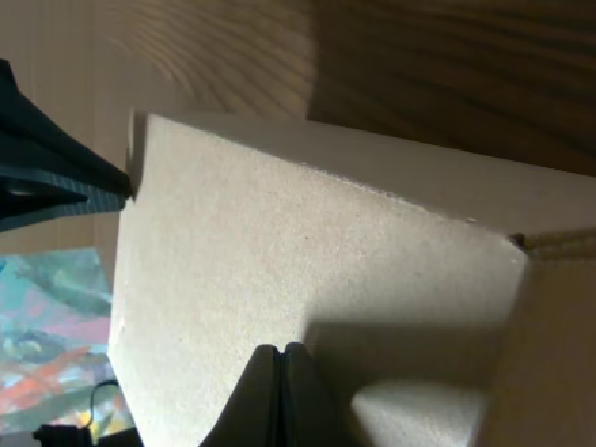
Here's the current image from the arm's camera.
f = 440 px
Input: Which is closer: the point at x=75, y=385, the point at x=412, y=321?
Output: the point at x=412, y=321
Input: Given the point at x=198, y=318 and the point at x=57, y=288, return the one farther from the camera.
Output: the point at x=57, y=288
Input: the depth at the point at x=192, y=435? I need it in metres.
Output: approx. 0.141 metres
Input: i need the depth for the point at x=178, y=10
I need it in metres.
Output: approx. 0.395 metres
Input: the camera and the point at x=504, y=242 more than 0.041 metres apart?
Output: yes
